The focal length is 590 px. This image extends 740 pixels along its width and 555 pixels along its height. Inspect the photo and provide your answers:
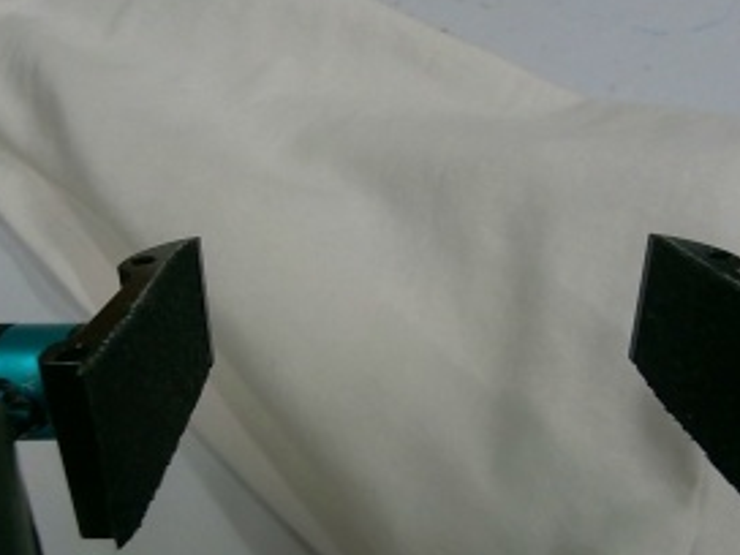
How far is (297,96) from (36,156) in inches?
3.83

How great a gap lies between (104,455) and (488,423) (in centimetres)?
9.8

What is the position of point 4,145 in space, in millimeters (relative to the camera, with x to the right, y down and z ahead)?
(-138, -50, 220)

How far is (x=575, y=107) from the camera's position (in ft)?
0.738

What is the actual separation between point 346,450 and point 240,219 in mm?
79

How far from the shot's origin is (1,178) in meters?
0.210

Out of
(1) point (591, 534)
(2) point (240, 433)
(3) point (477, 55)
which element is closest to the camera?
(1) point (591, 534)

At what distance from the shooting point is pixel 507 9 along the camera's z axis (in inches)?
10.77

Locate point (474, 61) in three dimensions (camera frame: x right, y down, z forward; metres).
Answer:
(0.042, -0.087, 0.238)

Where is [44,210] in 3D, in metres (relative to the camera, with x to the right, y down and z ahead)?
(-0.111, -0.023, 0.200)

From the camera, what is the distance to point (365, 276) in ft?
0.560

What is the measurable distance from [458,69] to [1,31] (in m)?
0.194

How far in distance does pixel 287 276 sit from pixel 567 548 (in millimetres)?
98

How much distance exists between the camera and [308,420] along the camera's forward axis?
5.80 inches

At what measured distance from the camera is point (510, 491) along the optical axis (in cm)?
13.6

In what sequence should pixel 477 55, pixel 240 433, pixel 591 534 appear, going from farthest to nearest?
pixel 477 55 > pixel 240 433 > pixel 591 534

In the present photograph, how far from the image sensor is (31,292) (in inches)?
7.06

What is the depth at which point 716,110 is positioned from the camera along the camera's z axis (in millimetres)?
226

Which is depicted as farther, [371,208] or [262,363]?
[371,208]

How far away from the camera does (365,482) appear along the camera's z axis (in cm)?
13.9

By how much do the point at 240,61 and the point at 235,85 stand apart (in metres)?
0.016

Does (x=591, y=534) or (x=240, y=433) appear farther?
(x=240, y=433)

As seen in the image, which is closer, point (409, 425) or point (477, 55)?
point (409, 425)
